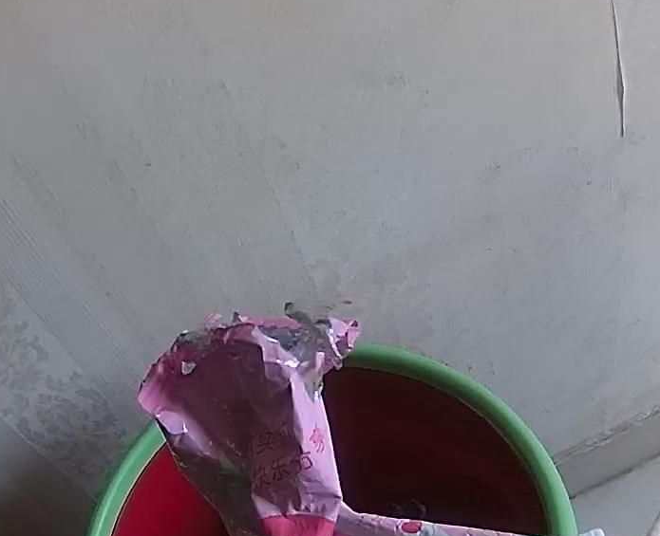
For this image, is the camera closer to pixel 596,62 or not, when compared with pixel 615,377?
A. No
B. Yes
B.
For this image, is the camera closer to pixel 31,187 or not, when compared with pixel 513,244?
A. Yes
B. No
A.
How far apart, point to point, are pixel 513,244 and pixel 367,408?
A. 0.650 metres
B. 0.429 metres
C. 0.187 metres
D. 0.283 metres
C.
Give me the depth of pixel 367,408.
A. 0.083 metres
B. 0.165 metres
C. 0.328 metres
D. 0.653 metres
C.
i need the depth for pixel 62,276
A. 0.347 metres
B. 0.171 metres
A.
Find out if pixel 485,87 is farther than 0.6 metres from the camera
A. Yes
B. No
B.
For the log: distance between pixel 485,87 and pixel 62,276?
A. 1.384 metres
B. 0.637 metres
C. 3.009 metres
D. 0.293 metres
D.
